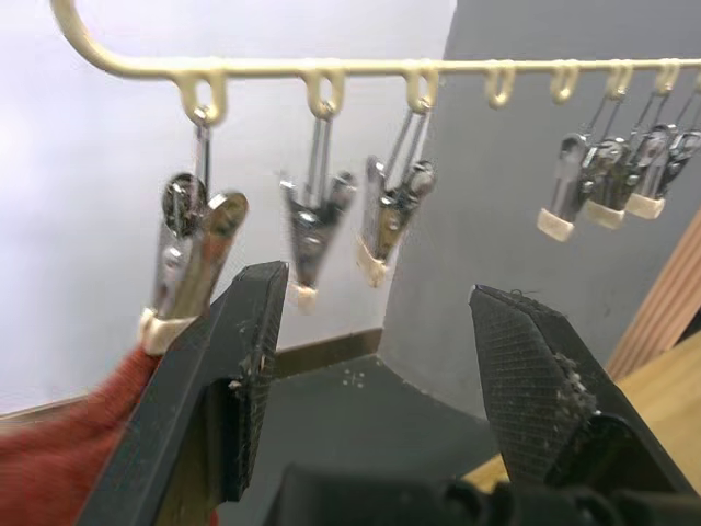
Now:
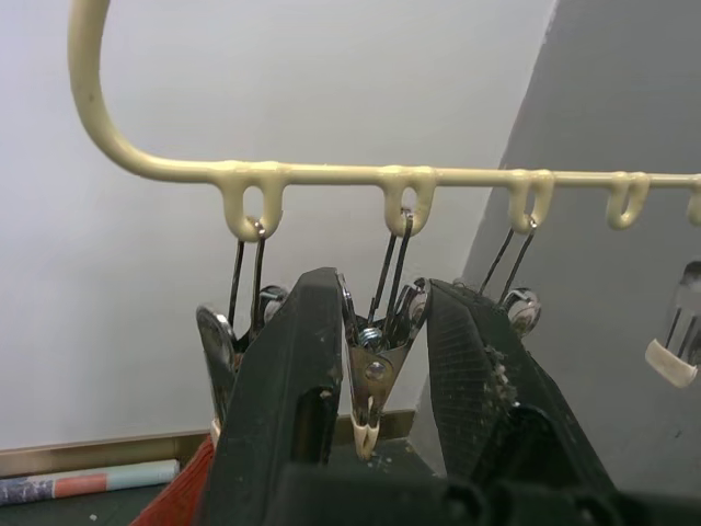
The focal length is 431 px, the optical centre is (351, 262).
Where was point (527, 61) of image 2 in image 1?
out of view
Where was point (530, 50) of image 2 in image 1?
out of view
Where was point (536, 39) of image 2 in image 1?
out of view
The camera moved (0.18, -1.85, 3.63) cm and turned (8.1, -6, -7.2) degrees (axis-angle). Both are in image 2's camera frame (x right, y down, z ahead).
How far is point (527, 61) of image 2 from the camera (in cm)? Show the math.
In image 1: out of view, so can't triangulate
Depth: about 85.1 cm
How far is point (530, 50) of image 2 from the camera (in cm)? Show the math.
In image 1: out of view, so can't triangulate
Depth: about 84.6 cm
